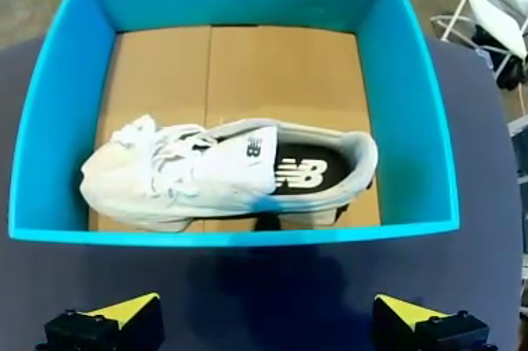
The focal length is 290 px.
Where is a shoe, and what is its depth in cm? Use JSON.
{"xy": [158, 178], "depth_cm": 23.4}
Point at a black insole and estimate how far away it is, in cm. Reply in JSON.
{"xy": [307, 170], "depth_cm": 28.8}
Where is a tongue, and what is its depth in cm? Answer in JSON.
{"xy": [238, 160], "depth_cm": 21.7}
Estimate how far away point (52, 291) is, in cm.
28.6
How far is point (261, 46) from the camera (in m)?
0.359
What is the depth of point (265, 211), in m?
0.245
